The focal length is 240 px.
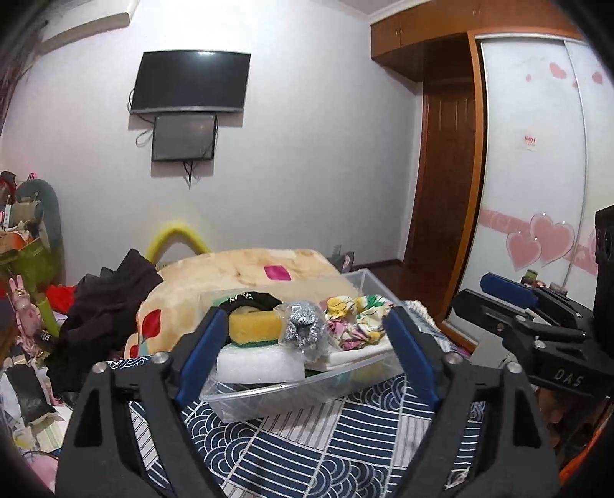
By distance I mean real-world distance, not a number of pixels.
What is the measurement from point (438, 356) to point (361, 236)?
81.58 inches

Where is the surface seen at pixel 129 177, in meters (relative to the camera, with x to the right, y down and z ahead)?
(-1.098, -0.430, 1.101)

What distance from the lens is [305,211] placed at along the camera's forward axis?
1753 mm

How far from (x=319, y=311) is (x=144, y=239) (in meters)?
1.503

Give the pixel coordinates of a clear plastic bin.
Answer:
[269,398]

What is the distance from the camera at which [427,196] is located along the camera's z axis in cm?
201.0

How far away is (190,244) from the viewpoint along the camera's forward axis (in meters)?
1.424

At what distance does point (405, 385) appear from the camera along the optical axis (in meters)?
0.249

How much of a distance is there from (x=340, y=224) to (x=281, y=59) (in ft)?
4.579

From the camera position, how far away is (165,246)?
1.347m

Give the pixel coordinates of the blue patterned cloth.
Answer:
[299,452]

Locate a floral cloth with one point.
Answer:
[356, 318]

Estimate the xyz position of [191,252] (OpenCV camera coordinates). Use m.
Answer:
(-0.776, 0.033, 1.445)

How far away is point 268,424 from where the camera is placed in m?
0.200

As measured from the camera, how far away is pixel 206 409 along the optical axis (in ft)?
0.667

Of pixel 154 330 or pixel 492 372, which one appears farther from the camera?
pixel 154 330

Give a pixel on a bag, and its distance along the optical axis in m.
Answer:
(305, 330), 0.188 m

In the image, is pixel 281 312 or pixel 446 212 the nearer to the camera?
pixel 281 312

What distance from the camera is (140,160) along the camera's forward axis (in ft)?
3.625

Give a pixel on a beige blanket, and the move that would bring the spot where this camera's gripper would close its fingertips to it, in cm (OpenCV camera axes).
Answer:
[246, 272], offset (-21.0, 5.1, 66.1)

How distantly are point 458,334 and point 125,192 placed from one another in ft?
7.473

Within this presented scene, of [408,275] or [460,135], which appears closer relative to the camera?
[460,135]

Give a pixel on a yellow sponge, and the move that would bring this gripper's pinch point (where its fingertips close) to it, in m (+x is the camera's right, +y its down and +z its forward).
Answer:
(255,326), offset (-0.048, 0.039, 0.079)
